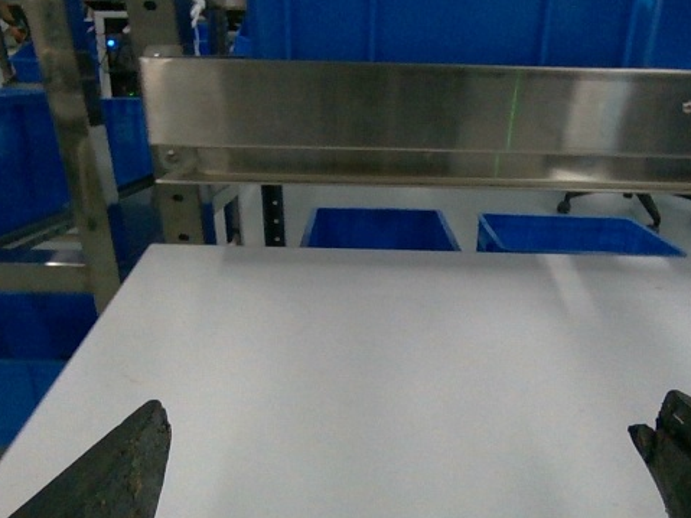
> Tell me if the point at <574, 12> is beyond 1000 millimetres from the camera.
No
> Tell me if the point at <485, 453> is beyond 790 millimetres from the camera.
No
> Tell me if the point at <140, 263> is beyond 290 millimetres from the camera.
Yes
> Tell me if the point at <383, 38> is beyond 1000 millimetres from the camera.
No
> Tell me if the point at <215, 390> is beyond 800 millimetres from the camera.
No
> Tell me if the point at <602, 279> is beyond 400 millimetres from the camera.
Yes
